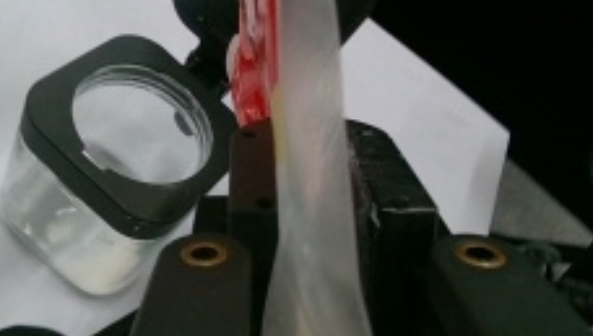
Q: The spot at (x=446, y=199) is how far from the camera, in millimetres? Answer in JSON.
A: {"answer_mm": 420}
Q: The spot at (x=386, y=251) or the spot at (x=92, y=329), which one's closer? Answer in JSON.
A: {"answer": "spot at (x=386, y=251)"}
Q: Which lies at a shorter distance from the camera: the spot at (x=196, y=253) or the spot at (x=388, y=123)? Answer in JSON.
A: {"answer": "spot at (x=196, y=253)"}
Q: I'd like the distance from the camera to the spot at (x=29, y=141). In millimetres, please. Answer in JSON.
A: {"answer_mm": 194}
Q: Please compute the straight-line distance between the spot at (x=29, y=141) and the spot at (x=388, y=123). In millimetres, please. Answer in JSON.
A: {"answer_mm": 289}
